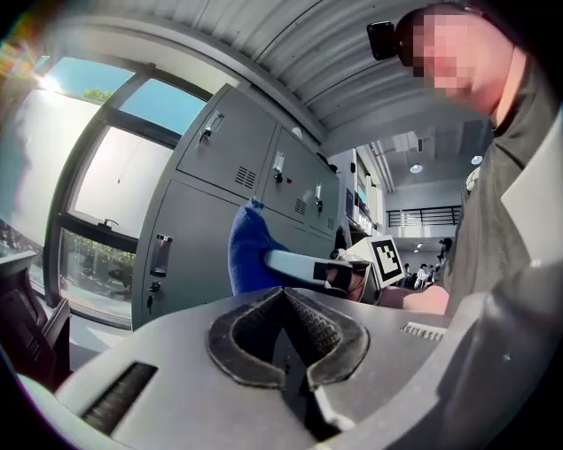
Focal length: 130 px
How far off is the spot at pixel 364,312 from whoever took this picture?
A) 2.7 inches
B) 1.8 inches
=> A)
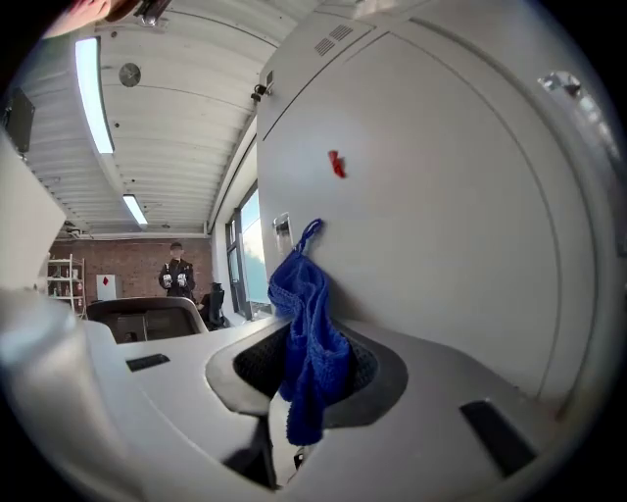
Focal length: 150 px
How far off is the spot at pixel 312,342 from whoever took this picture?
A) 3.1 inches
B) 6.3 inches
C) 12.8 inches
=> A)
